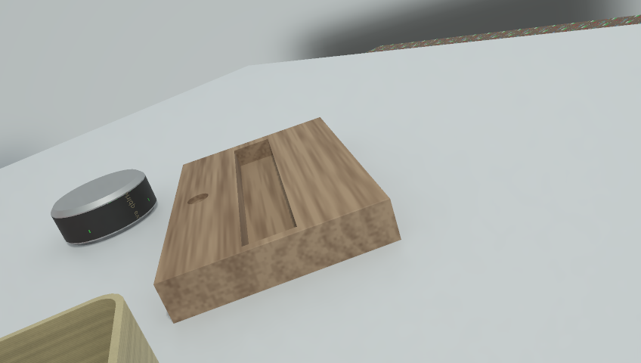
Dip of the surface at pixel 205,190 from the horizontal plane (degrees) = 2 degrees
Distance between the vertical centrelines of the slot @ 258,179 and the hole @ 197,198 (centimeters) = 4.6 centimetres
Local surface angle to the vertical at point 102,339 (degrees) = 0 degrees
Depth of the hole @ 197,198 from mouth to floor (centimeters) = 0.4 centimetres
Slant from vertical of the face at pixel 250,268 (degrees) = 0 degrees
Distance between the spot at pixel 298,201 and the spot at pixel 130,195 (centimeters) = 19.1 centimetres
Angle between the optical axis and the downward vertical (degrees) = 68 degrees
